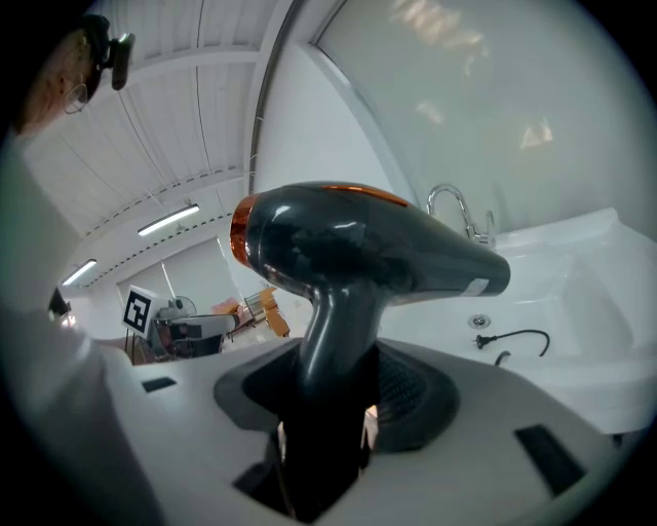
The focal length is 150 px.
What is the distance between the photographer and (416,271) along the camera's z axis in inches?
3.50

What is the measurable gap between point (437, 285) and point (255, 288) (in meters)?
4.25

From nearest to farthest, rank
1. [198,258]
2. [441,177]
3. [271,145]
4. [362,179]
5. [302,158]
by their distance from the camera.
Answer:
[441,177], [362,179], [302,158], [271,145], [198,258]

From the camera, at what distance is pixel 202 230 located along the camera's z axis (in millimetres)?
3259

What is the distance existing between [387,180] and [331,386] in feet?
2.42

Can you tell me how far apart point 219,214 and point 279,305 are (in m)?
3.51

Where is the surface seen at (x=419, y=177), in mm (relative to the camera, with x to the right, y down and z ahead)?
(403, -387, 603)

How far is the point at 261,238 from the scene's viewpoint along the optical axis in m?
0.09

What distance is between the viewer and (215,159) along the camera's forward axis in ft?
5.64

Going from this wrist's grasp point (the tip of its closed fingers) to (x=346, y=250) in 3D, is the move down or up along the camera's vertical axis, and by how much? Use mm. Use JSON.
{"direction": "up", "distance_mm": 59}

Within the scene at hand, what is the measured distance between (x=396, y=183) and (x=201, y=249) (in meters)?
4.51

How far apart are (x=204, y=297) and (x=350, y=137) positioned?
451.5 centimetres

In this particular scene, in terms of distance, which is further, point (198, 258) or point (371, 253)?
point (198, 258)

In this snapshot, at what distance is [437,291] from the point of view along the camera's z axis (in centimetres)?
9.6

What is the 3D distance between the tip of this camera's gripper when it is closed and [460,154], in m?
0.77

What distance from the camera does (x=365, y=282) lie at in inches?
3.39

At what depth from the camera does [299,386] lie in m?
0.07

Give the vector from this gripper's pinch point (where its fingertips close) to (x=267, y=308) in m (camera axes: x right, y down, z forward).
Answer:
(-0.860, 0.586, 1.868)

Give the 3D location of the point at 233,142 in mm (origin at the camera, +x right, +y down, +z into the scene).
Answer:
(-1338, -1640, 1604)

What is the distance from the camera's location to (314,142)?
2.873 ft

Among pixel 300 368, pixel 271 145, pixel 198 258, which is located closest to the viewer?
pixel 300 368

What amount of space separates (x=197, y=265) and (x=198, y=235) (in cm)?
75.9

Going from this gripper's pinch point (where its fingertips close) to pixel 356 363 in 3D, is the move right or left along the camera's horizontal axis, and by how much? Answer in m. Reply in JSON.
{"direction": "right", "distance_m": 0.022}

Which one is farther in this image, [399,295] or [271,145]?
[271,145]

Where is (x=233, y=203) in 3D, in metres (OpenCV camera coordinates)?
(-2.307, -1.369, 3.191)

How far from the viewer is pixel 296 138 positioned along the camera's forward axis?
3.320 feet
